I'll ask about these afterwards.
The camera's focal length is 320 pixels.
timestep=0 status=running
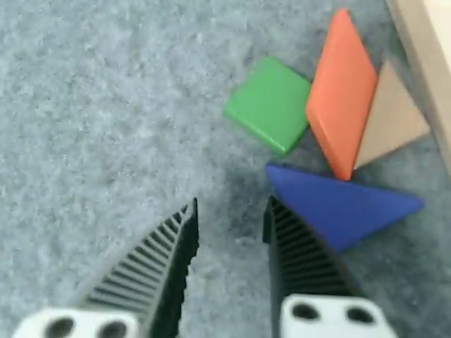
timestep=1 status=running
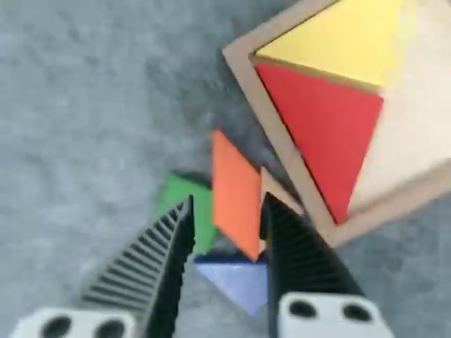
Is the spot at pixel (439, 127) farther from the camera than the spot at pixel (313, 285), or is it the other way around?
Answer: the spot at pixel (439, 127)
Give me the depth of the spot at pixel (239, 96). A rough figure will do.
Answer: 0.17 m
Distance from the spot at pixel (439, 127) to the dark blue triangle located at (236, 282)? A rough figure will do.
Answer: 0.14 m
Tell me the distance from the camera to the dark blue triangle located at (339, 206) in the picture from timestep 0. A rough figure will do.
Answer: 0.12 m
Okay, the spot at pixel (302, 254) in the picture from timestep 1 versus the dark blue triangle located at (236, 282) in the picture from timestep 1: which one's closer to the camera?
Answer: the spot at pixel (302, 254) in the picture from timestep 1
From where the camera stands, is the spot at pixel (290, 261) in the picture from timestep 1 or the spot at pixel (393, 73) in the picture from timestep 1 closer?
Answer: the spot at pixel (290, 261) in the picture from timestep 1
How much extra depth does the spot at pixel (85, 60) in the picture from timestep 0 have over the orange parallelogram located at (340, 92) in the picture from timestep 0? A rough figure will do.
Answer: 0.05 m
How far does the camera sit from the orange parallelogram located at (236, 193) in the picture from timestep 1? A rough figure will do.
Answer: 0.16 m
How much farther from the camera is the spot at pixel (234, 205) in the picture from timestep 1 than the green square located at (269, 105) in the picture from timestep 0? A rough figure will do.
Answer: 0.03 m
